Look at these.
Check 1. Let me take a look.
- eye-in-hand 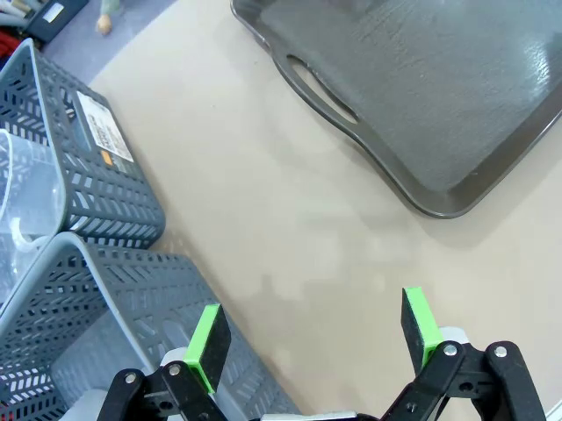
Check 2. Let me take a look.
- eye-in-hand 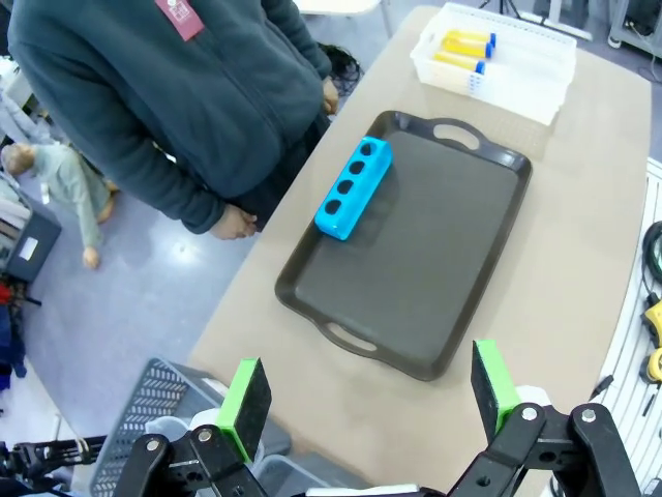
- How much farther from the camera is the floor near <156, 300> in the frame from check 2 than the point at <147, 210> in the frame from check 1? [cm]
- 150.7 centimetres.
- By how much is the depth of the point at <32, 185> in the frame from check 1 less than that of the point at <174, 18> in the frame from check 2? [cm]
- 23.1 centimetres.
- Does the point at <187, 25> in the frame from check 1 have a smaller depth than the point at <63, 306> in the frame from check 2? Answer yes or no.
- Yes.
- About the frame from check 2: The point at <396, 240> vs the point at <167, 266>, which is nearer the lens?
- The point at <396, 240>.
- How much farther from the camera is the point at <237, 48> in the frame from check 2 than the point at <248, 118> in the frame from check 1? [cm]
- 26.6 centimetres.
